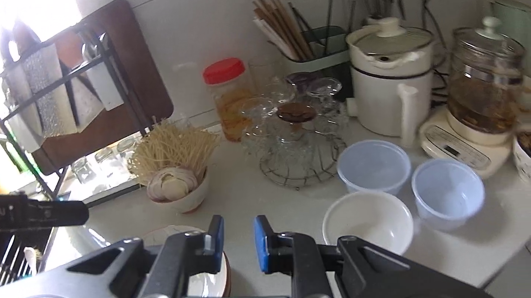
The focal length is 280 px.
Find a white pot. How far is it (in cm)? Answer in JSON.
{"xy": [389, 109], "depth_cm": 45.0}
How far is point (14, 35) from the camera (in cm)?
35.7
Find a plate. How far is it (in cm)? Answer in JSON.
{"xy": [208, 289], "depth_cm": 33.6}
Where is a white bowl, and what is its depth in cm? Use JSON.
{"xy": [374, 216], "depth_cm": 35.2}
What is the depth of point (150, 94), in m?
0.574
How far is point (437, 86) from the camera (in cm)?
57.2
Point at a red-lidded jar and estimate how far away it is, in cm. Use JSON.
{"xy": [227, 80], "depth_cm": 56.1}
